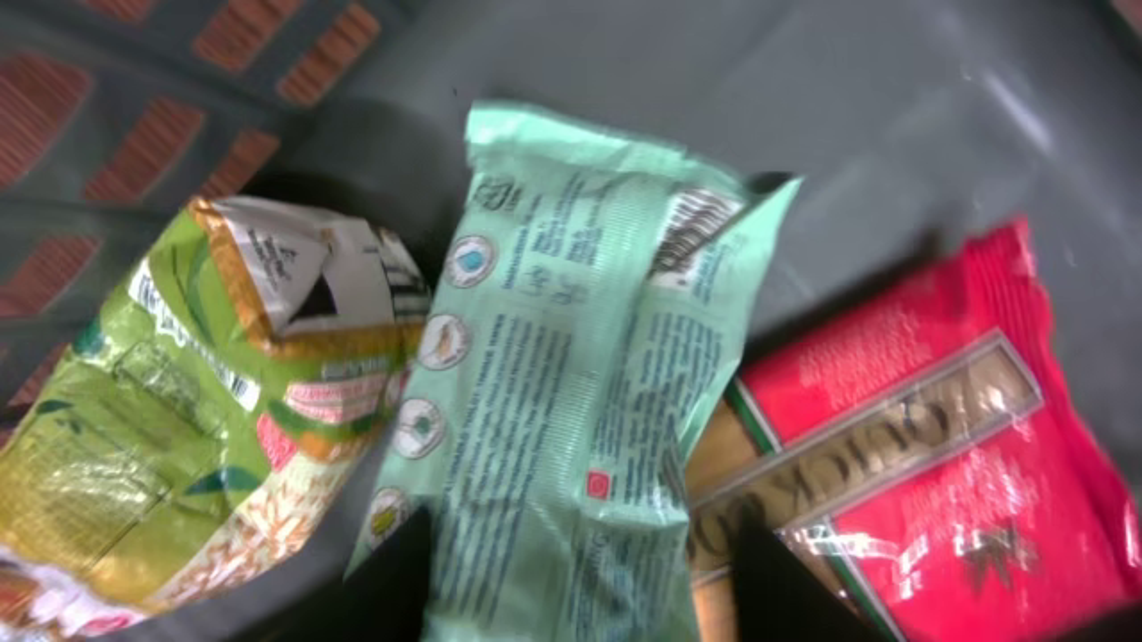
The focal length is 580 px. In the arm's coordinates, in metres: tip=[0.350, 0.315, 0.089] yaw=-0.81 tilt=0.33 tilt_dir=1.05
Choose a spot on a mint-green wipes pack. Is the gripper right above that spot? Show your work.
Mint-green wipes pack: at (609, 259)
Going straight down, the gripper lands at: (567, 527)
Error right in the image ≈ 0.006 m
Error up in the image ≈ 0.044 m
Image right, in the arm's axes = (cos(yaw), sin(yaw)) = (cos(-0.81), sin(-0.81)) = (0.689, -0.724)
Image up, in the arm's axes = (-sin(yaw), cos(yaw)) = (0.724, 0.689)
Move = error right × image right + error up × image up = 0.006 × (0.689, -0.724) + 0.044 × (0.724, 0.689) = (0.036, 0.026) m
Target = tip + move = (0.350, 0.315) + (0.036, 0.026) = (0.386, 0.341) m
Length of the move = √(0.036² + 0.026²) = 0.044 m
Lined up (within 0.02 m)? 0.044 ≥ 0.02, so no
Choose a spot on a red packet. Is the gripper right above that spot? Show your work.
Red packet: at (934, 482)
Going straight down, the gripper lands at: (567, 527)
Error right in the image ≈ 0.075 m
Error up in the image ≈ -0.004 m
Image right, in the arm's axes = (cos(yaw), sin(yaw)) = (cos(-0.81), sin(-0.81)) = (0.689, -0.724)
Image up, in the arm's axes = (-sin(yaw), cos(yaw)) = (0.724, 0.689)
Move = error right × image right + error up × image up = 0.075 × (0.689, -0.724) + (-0.004) × (0.724, 0.689) = (0.049, -0.057) m
Target = tip + move = (0.350, 0.315) + (0.049, -0.057) = (0.399, 0.258) m
Length of the move = √(0.049² + (-0.057)²) = 0.075 m
Lined up (within 0.02 m)? 0.075 ≥ 0.02, so no
